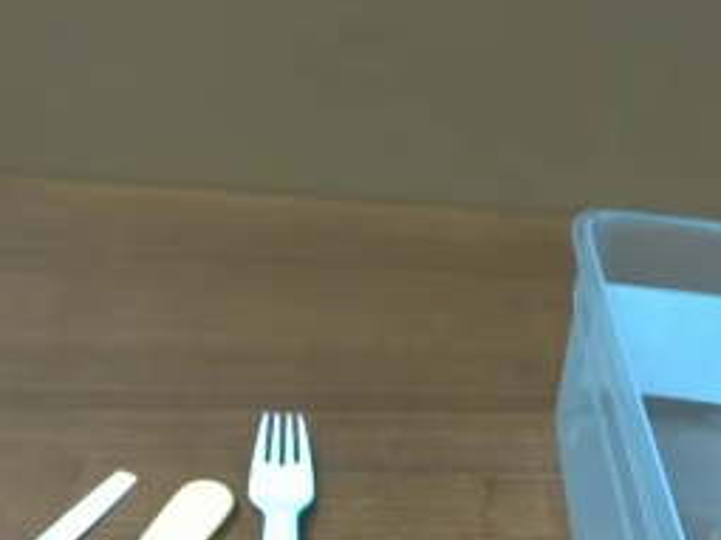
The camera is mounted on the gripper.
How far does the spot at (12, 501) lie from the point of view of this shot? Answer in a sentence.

Relative to the camera, the spot at (12, 501) sits at a depth of 34.8 cm.

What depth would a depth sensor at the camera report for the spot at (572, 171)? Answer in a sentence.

The camera is separated from the spot at (572, 171) by 61.6 cm.

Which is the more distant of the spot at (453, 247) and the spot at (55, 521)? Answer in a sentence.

When the spot at (453, 247) and the spot at (55, 521) are compared by camera distance, the farther is the spot at (453, 247).

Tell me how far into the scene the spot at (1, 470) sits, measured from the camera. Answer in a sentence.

The range from the camera to the spot at (1, 470) is 36.3 cm.

